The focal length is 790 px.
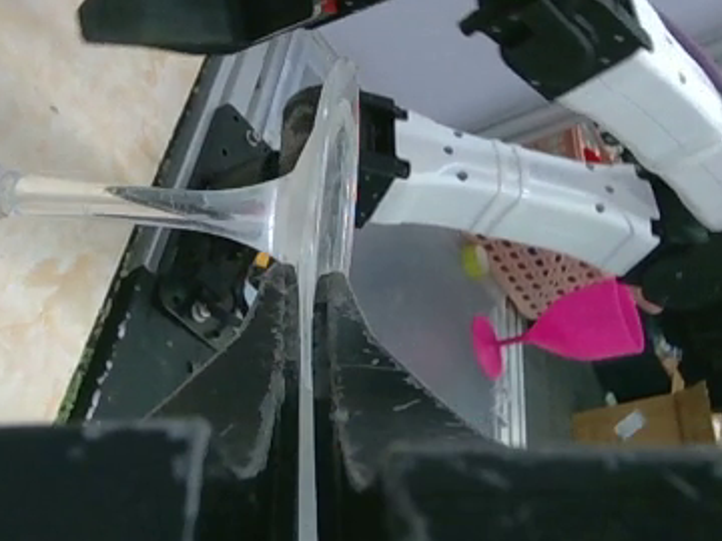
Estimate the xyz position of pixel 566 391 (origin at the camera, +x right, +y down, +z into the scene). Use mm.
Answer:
(972, 568, 3881)

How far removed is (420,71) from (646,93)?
1.436ft

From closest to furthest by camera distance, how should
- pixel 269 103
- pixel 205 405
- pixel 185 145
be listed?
1. pixel 205 405
2. pixel 185 145
3. pixel 269 103

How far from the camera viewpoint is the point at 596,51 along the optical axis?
0.38 meters

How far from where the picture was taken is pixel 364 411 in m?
0.08

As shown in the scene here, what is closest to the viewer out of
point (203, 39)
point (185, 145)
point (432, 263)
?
point (203, 39)

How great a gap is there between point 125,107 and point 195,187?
0.242 ft

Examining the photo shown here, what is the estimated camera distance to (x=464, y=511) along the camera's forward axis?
0.03 m

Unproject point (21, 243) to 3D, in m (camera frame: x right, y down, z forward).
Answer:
(-0.185, -0.015, 0.415)

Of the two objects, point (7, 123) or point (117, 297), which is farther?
point (117, 297)

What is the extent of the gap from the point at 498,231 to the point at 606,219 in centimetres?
6.8

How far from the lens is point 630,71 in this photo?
396 millimetres

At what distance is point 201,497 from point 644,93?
416mm

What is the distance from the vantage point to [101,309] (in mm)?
456

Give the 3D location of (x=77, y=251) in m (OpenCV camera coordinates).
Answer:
(-0.166, -0.011, 0.448)

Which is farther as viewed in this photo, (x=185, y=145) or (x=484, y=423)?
(x=484, y=423)

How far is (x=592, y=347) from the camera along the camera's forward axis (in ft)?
2.85

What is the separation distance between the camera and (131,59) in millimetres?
535

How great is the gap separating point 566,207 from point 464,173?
2.74 inches

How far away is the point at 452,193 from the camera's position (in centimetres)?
49.1

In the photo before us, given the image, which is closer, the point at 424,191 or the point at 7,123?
the point at 7,123

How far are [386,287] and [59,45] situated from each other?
39.6cm

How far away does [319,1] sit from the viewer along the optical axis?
0.28m
